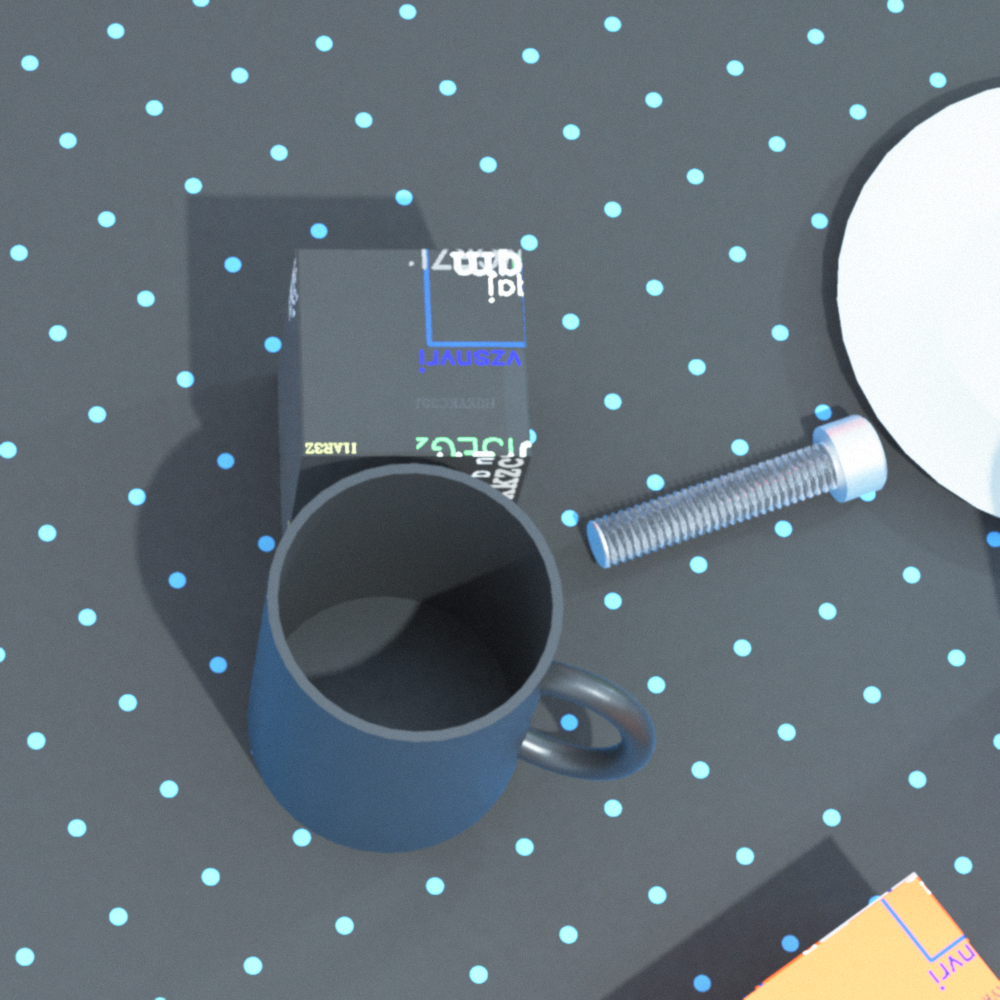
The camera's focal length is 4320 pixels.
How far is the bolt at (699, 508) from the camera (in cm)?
135.5
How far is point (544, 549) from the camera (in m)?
1.23
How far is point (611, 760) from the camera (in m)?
1.27
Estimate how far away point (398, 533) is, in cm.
128.1
